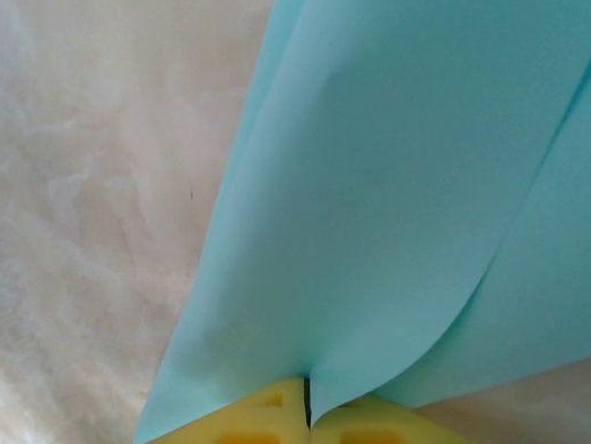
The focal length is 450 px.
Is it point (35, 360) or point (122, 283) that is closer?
point (122, 283)

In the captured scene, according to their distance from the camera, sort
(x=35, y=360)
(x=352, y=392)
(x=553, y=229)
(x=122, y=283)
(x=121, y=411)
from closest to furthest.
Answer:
(x=553, y=229)
(x=352, y=392)
(x=122, y=283)
(x=121, y=411)
(x=35, y=360)

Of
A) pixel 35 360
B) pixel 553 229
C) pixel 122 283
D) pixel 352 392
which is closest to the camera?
pixel 553 229

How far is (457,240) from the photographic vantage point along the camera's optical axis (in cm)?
6.4

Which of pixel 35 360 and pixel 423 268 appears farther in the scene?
pixel 35 360

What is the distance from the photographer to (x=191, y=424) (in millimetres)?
72

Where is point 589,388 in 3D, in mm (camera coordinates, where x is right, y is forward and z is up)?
(43, 62, -24)

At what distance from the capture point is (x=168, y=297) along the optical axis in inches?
4.36

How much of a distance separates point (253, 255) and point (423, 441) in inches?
1.65

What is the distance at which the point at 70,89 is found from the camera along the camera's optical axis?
10.4 cm

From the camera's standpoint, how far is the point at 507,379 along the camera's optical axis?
68 mm

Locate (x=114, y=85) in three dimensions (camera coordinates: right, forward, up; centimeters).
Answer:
(-3.8, 9.5, 2.9)

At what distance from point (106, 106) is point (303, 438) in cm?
7.9

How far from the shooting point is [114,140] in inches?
4.00

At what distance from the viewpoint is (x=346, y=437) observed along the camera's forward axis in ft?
0.228

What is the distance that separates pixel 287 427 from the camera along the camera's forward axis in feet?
0.228

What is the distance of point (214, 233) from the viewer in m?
0.092

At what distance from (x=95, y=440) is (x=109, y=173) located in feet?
0.384

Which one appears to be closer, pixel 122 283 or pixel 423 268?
pixel 423 268

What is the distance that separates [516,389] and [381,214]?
35mm

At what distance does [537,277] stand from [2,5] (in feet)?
0.415

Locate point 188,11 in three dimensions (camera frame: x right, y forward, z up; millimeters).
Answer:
(-19, 79, 37)

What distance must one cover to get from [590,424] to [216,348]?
7.0 cm
